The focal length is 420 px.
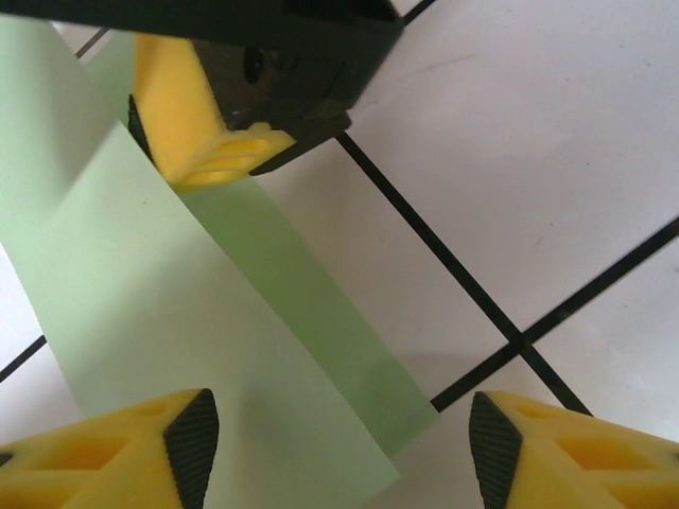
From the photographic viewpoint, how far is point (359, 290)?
0.416 feet

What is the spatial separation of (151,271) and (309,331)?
6.3 cm

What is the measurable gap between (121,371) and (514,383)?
12.8 cm

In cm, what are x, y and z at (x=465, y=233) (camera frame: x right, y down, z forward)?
(3.7, -0.7, 12.0)

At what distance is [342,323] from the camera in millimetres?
126

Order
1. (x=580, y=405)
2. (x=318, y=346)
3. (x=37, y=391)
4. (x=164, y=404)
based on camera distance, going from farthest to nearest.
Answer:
(x=37, y=391)
(x=318, y=346)
(x=580, y=405)
(x=164, y=404)

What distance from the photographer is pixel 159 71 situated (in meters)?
0.09

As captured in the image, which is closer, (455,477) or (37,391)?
(455,477)

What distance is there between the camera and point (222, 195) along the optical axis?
14.8 cm

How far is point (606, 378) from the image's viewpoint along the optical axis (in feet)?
0.34

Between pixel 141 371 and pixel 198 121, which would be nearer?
pixel 198 121

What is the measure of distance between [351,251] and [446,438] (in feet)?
0.19

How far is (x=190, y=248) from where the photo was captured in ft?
0.47

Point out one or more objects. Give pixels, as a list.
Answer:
- paper (212, 350)

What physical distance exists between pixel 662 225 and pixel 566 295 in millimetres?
29

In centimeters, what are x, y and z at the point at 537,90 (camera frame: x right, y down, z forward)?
(5.9, -4.9, 12.2)

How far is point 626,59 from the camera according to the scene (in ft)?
0.38

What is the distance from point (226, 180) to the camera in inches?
4.20
